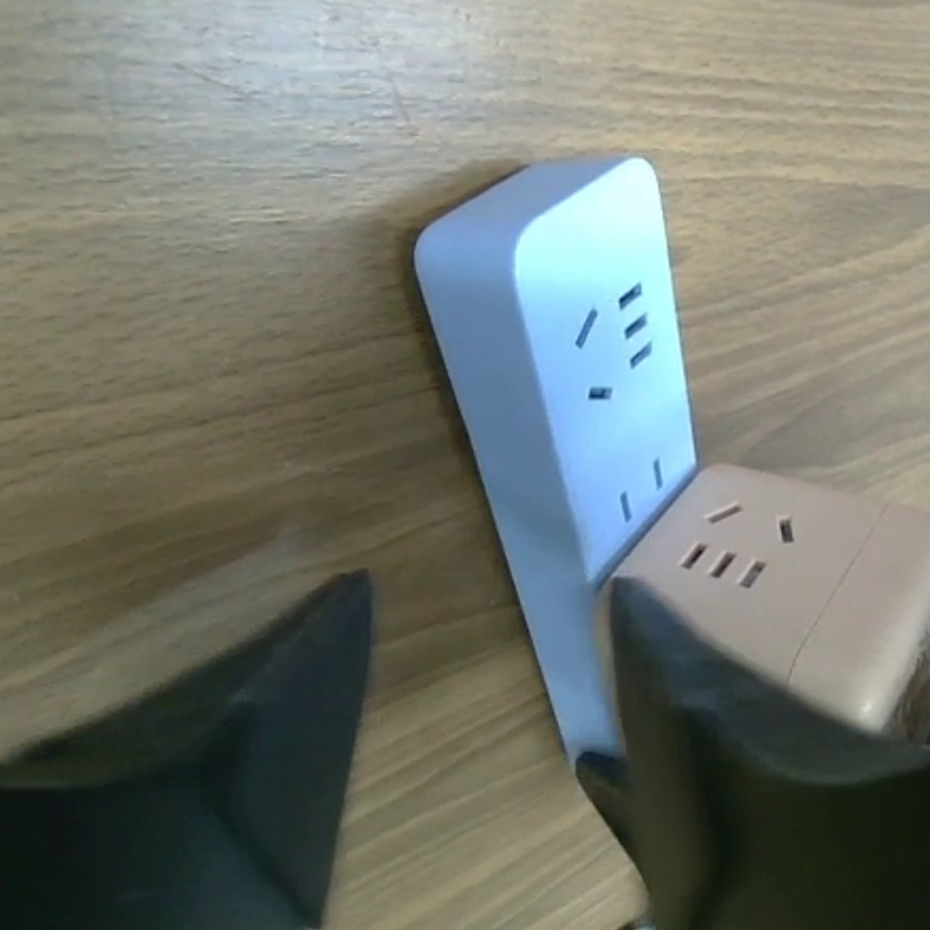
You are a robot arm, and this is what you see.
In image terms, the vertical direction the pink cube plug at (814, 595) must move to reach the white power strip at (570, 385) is up.
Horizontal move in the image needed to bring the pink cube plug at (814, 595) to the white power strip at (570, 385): left.
